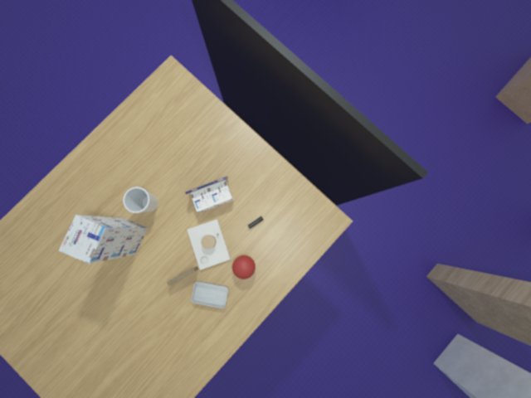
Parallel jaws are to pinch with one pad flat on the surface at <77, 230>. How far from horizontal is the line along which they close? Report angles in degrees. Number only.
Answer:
90
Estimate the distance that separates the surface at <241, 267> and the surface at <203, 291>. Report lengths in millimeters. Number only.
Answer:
150
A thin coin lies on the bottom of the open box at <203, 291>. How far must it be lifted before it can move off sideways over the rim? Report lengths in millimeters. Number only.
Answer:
20
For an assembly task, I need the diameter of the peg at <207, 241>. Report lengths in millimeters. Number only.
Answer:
40
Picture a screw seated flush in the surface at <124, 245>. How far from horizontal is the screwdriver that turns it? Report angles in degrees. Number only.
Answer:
0
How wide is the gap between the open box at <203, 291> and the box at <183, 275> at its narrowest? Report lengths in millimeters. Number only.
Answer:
29
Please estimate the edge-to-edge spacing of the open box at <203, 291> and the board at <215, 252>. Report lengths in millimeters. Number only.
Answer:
33
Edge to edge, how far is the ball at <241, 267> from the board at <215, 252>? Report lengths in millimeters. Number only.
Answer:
18
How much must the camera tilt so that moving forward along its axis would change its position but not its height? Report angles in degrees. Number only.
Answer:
84
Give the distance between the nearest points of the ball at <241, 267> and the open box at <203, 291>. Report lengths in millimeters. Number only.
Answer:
45
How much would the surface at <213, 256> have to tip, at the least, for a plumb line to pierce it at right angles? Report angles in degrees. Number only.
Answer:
1
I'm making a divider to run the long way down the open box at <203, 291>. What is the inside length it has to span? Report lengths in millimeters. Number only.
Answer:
94
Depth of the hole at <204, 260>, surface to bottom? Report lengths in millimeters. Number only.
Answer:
9
